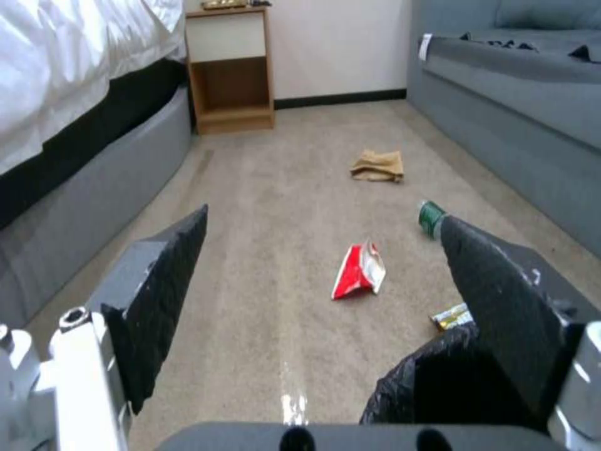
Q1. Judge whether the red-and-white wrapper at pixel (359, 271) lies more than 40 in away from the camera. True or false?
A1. False.

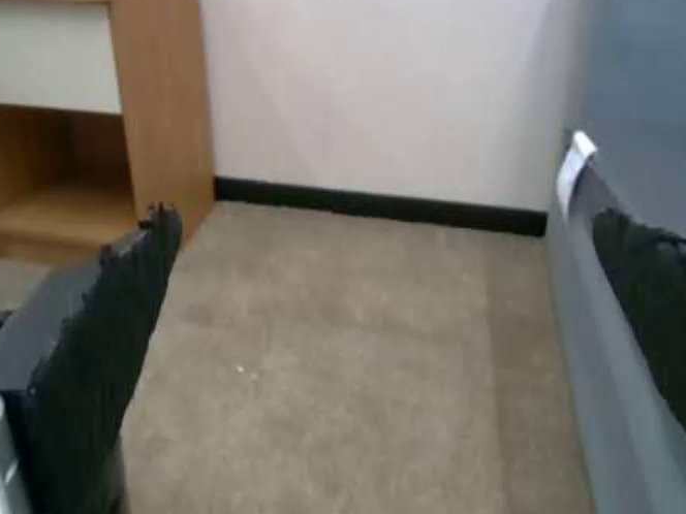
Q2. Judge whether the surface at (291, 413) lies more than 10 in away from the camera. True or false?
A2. True.

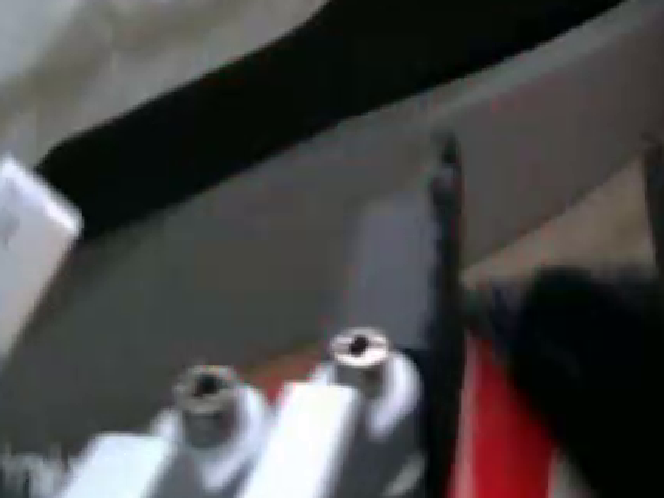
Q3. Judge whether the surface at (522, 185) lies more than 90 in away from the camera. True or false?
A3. False.

